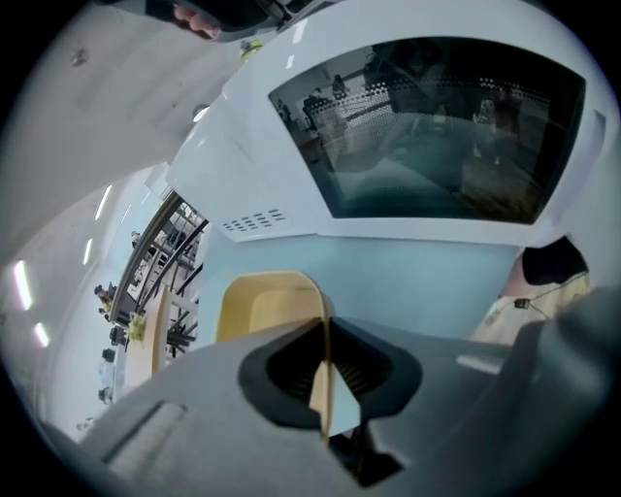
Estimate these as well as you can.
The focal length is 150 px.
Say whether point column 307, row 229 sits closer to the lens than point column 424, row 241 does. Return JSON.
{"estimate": false}
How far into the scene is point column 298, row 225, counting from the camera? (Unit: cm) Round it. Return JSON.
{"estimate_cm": 27}
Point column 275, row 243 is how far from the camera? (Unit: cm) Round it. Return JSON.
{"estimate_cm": 33}
